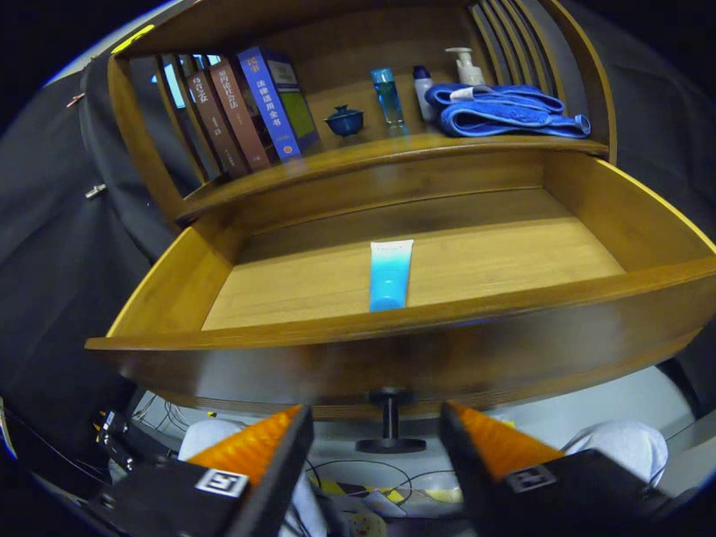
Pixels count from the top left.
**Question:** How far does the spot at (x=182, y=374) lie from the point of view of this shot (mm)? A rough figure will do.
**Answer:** 148mm.

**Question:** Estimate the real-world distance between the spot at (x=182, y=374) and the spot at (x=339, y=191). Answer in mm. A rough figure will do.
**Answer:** 350mm.

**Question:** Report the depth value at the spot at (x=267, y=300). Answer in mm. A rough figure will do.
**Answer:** 328mm.

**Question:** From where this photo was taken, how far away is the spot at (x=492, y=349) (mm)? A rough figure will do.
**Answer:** 102mm.

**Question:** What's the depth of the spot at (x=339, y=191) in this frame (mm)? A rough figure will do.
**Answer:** 417mm.

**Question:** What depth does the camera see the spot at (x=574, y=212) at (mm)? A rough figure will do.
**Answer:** 294mm.

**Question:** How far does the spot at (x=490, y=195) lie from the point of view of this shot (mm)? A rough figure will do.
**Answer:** 380mm.

